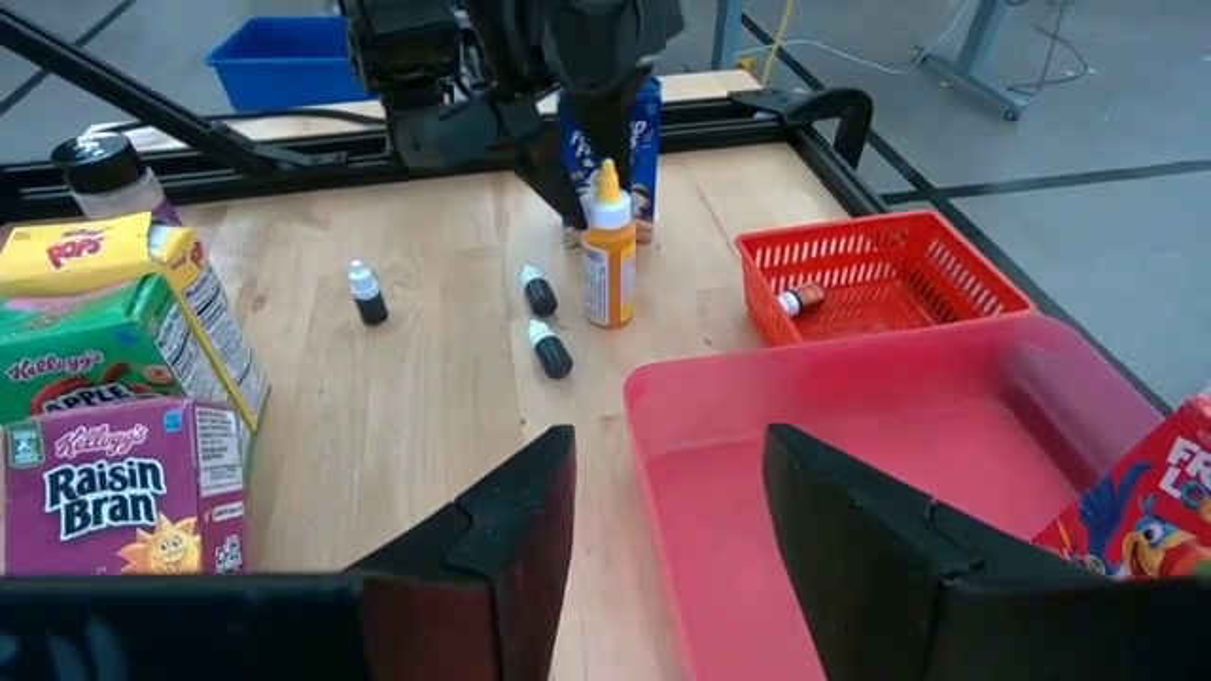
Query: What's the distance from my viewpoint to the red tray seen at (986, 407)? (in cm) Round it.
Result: Close to 37cm.
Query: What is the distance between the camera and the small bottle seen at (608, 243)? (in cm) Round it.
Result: Depth: 38cm.
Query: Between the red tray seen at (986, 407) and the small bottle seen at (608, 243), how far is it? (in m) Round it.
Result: Somewhere around 0.25m.
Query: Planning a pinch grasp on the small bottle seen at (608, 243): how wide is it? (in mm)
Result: That'd be about 34mm.
